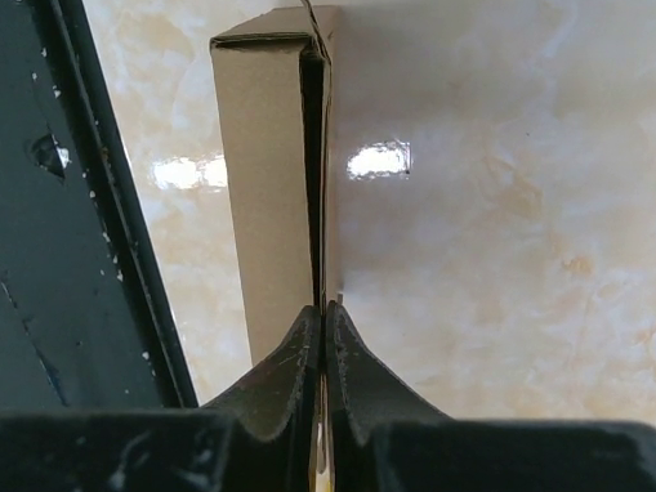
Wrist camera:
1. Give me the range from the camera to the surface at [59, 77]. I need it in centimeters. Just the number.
21.4
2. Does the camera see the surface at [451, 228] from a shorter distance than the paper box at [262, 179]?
No.
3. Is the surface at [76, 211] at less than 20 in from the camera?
Yes.
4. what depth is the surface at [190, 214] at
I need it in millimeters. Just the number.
243
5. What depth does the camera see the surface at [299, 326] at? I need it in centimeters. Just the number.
12.3
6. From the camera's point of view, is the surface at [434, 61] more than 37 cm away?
No.
